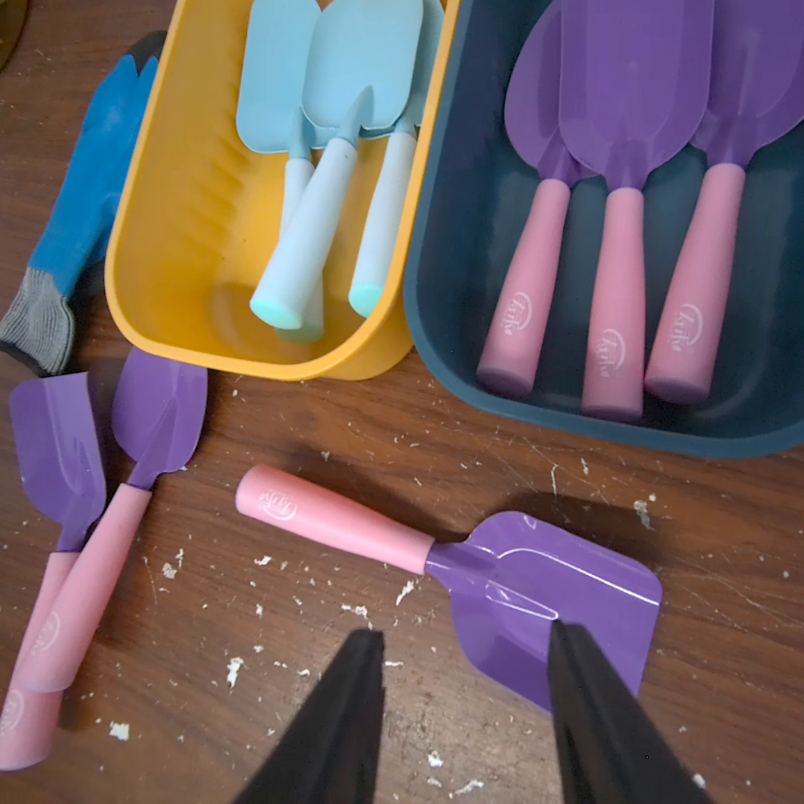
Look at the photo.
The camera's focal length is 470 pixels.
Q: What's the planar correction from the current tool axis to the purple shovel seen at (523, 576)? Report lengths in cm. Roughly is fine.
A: right 3 cm / down 8 cm
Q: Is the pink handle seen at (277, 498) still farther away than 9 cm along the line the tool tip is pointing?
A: yes
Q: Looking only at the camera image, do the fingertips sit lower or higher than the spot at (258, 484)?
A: lower
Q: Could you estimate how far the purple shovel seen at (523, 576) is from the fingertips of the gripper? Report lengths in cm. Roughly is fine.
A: around 12 cm
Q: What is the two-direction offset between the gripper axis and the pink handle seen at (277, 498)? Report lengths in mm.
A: left 88 mm / down 63 mm
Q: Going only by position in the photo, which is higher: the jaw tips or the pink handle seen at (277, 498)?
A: the pink handle seen at (277, 498)
